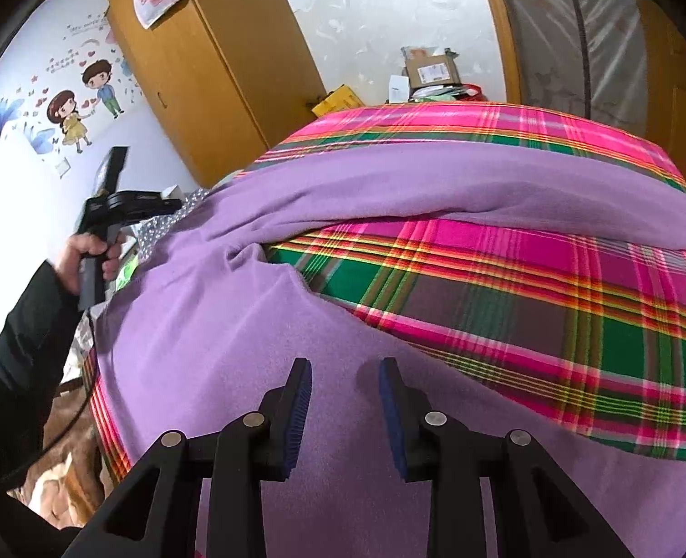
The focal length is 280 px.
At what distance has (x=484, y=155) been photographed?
263 millimetres

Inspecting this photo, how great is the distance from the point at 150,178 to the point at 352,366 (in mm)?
1822

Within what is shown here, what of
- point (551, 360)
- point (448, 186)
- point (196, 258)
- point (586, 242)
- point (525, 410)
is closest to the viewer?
point (525, 410)

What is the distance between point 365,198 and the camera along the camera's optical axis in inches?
10.25

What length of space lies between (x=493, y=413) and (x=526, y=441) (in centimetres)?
4.7

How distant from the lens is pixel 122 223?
0.958 feet

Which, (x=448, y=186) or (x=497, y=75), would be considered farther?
(x=497, y=75)

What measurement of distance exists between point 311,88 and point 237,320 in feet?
4.830

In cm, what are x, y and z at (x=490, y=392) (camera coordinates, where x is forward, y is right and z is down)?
(10.8, 6.7, 5.2)

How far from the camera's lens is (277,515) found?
101mm

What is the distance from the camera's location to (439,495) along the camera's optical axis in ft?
0.152

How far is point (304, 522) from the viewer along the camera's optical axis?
96mm

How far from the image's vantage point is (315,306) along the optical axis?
0.589 feet

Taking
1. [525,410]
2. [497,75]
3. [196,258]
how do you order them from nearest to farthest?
[525,410] → [196,258] → [497,75]

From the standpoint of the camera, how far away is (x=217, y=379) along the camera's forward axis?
0.574ft

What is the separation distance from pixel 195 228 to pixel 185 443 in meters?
0.357

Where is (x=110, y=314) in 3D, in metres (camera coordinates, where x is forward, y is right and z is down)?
(0.315, -0.353, 0.048)

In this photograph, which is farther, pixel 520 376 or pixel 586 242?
pixel 586 242

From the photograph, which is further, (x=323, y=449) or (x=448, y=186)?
(x=448, y=186)

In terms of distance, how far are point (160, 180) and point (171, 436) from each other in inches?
73.27

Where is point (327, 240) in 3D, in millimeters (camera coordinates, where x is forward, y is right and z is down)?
(252, -14, -34)

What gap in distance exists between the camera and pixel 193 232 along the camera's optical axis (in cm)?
34.8

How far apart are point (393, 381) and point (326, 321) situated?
7.8 cm
